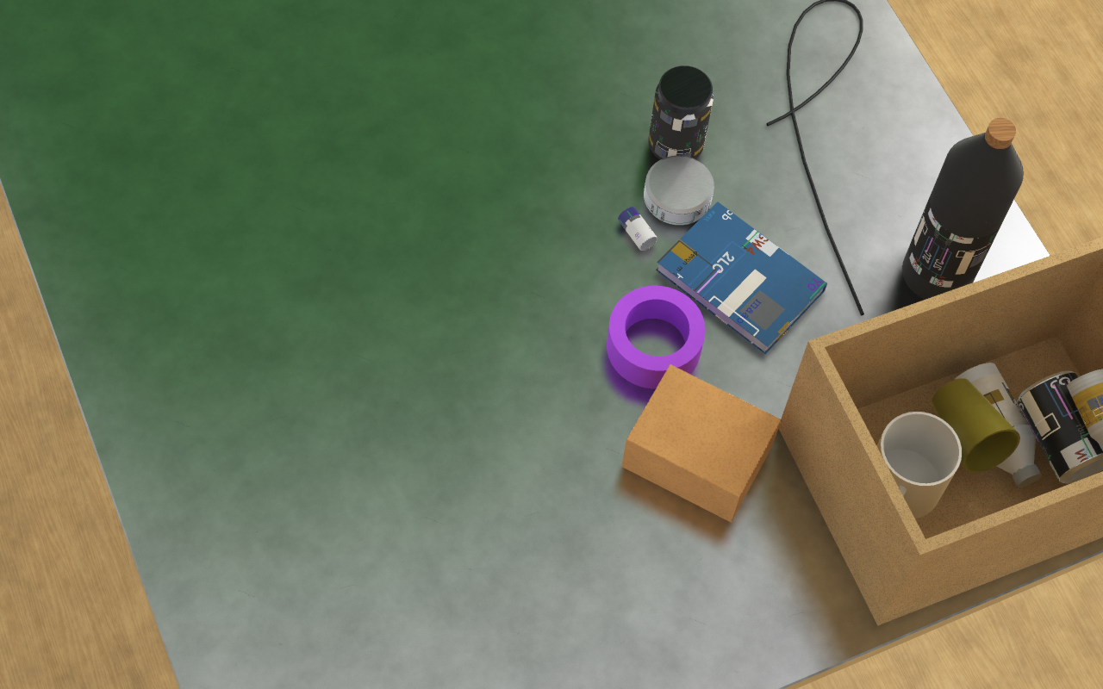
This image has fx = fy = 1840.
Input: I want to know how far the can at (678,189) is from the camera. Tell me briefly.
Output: Roughly 2.26 m from the viewpoint.
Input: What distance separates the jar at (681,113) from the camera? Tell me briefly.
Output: Somewhere near 2.21 m.
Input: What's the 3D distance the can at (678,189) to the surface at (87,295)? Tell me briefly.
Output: Estimated: 0.73 m.
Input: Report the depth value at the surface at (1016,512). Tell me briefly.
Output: Maybe 1.87 m.
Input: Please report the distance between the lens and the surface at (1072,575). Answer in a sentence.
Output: The camera is 3.07 m from the surface at (1072,575).
